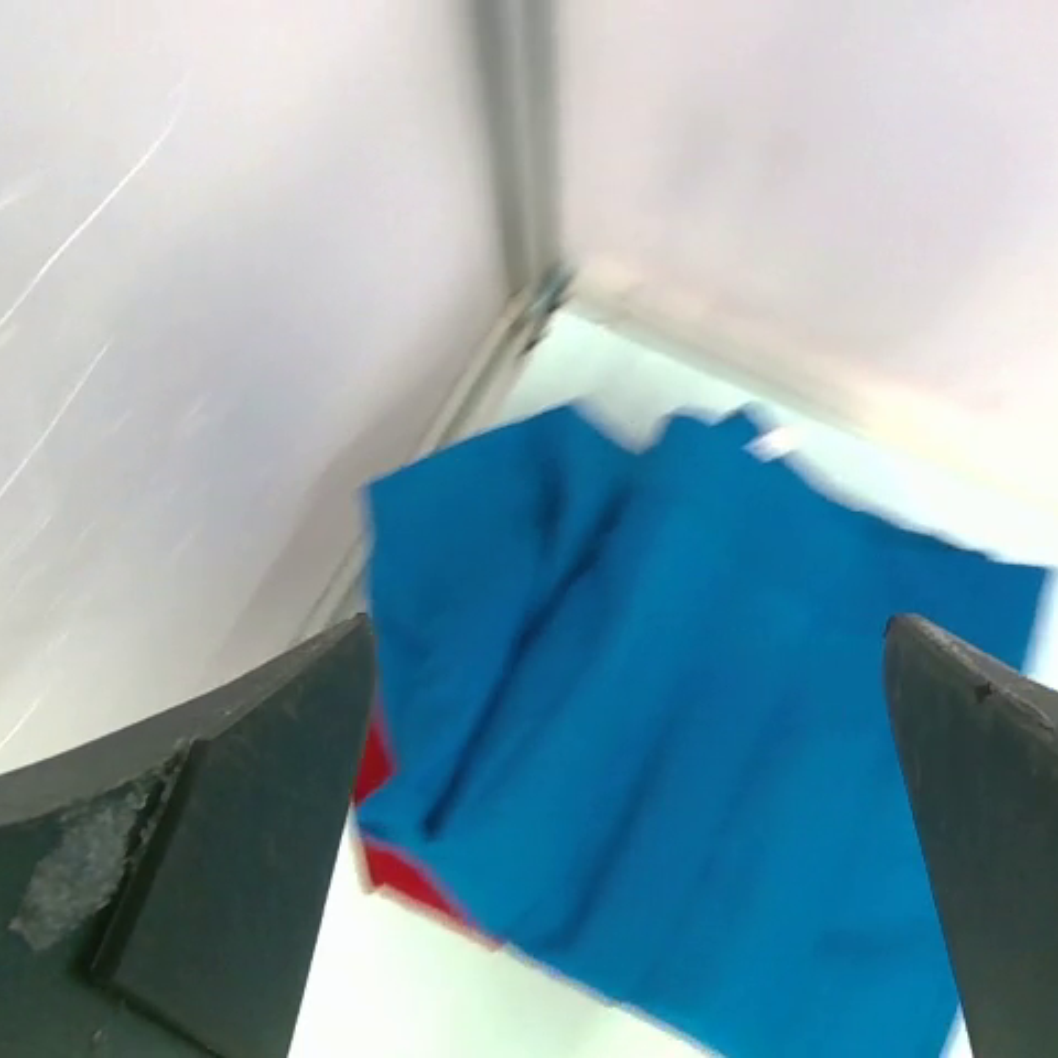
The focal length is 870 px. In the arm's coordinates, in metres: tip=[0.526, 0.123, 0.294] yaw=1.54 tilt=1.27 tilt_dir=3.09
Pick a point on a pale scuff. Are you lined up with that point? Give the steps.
Pale scuff: at (62, 865)
Going straight down, the gripper lands at: (594, 768)
Gap right in the picture ≈ -0.047 m
Gap up in the picture ≈ -0.038 m
Picture right, in the arm's axes = (cos(yaw), sin(yaw)) = (cos(1.54), sin(1.54)) = (0.031, 1.000)
Picture up, in the arm's axes = (-sin(yaw), cos(yaw)) = (-1.000, 0.031)
Move = gap right × picture right + gap up × picture up = -0.047 × (0.031, 1.000) + (-0.038) × (-1.000, 0.031) = (0.037, -0.048) m
Goal = tip + move = (0.526, 0.123) + (0.037, -0.048) = (0.563, 0.075) m
Length of the move = √(0.037² + (-0.048)²) = 0.061 m
Lined up (within 0.02 m)? 0.061 ≥ 0.02, so no
